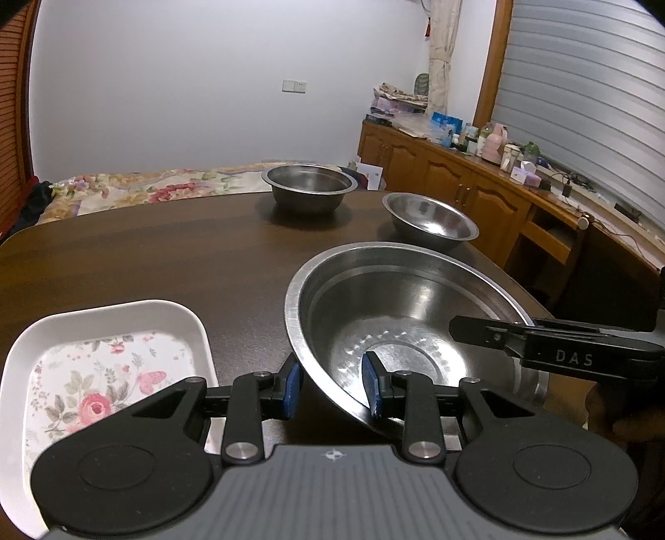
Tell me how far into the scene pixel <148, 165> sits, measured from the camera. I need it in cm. Around 164.9 cm.
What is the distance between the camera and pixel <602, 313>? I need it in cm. Looks like 53.2 cm.
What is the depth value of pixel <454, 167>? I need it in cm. Depth: 140.0 cm.
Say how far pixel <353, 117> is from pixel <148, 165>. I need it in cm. Roughly 148.2 cm.
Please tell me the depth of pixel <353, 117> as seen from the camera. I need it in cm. The camera is 203.9 cm from pixel <353, 117>.
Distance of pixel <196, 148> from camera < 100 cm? no
